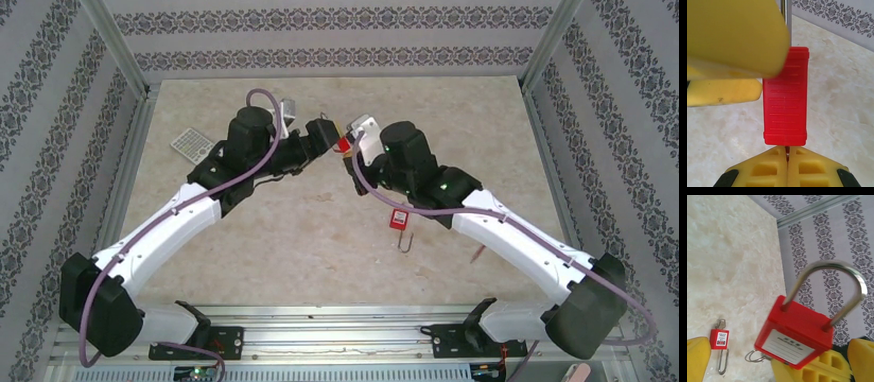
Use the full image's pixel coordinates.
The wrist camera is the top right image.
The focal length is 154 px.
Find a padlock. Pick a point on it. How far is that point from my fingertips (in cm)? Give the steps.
Where the fingertips would meet: at (786, 152), depth ≈ 9.3 cm
Padlock: at (786, 98), depth ≈ 7.3 cm
Ahead = object depth − fingertip depth = 7.3 − 9.3 = -2.0 cm
Right of the fingertips ≈ 0.0 cm
Down from the fingertips ≈ -3.4 cm
Total distance = √(ahead² + right² + down²) = √((-2.0)² + 0.0² + (-3.4)²) = 3.9 cm
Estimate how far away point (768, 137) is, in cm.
7.6
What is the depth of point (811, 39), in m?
0.557
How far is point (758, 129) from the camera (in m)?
0.371
